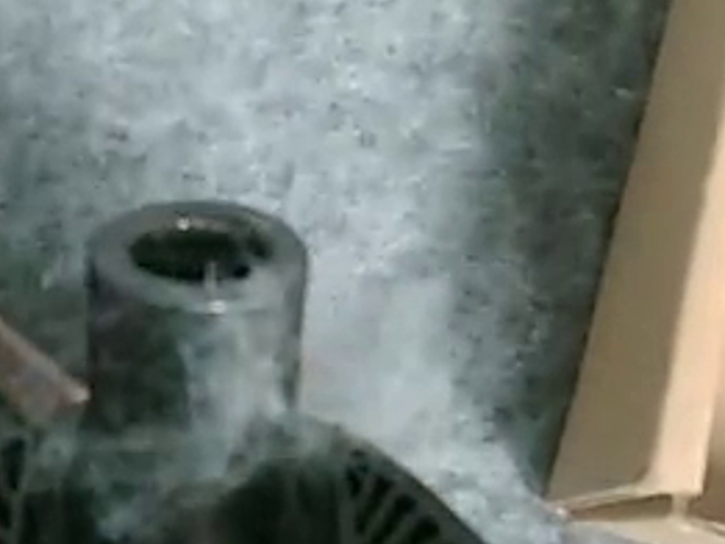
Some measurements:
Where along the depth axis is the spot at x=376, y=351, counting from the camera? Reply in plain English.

That's 0.173m.

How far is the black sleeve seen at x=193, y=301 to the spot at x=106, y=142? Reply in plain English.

About 0.074m apart.

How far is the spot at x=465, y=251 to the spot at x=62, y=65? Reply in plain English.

I get 0.063m.

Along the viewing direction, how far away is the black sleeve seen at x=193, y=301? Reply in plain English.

Estimated at 0.106m.

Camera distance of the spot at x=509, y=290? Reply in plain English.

The depth is 0.178m.

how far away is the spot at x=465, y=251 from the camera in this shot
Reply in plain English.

0.178m.

